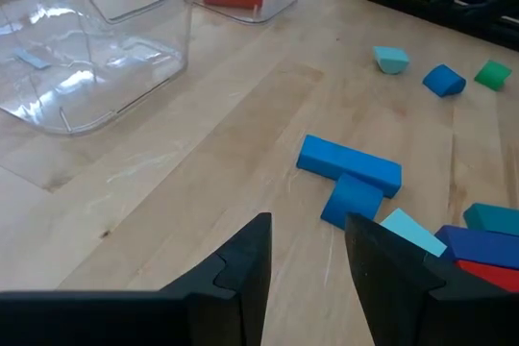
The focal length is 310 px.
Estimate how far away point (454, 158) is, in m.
0.27
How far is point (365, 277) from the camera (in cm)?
8.6
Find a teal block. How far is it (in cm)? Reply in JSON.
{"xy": [400, 224], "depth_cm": 19.0}
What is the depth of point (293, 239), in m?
0.19
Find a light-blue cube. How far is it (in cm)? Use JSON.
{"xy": [391, 57], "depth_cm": 34.8}
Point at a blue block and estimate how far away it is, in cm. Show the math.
Location: (327, 159)
Edge pixels: (300, 150), (401, 183)
Size in the image = √((401 - 300)² + (183 - 150)²) = 106 px
Physical size ≈ 7.4 cm
Depth = focal length · physical size / size in the image = 310 · 7.4 / 106 = 21.6 cm
